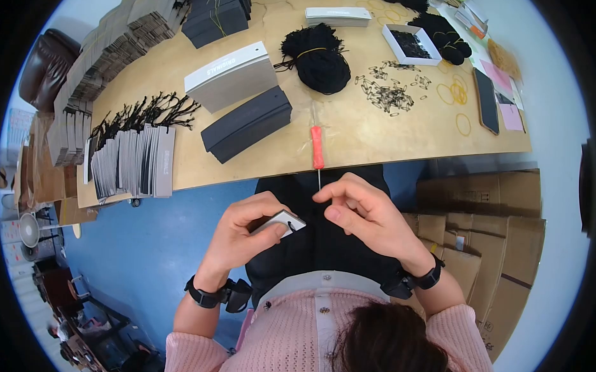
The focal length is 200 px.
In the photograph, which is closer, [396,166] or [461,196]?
[461,196]

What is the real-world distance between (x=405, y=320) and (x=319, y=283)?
195 mm

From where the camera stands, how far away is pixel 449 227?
0.613 metres

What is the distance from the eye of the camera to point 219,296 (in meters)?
0.250

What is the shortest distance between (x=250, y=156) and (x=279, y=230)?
13.5 cm

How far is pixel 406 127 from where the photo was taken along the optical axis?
0.285 meters

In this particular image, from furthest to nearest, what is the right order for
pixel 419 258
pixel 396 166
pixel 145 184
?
pixel 396 166, pixel 145 184, pixel 419 258

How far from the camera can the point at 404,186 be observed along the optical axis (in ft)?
3.337

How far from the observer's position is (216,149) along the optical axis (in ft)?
0.838

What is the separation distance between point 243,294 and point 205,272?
0.251 feet

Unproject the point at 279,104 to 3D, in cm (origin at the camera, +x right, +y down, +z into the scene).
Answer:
(-2.4, -10.5, 23.8)

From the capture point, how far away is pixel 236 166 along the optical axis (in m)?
0.300

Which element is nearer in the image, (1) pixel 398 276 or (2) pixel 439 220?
(1) pixel 398 276

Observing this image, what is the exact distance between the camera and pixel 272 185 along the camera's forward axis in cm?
48.2

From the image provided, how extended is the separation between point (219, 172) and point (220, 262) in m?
0.148

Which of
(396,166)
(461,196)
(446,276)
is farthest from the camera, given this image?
(396,166)

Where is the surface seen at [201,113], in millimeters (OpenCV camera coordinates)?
(-174, -133, 307)

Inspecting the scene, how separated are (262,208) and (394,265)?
230 mm

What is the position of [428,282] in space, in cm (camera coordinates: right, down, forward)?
(19.0, 13.9, 21.3)

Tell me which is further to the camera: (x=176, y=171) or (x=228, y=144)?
(x=176, y=171)

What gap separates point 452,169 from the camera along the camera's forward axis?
0.771 m

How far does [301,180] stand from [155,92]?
418mm

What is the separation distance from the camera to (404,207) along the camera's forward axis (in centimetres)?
93.7
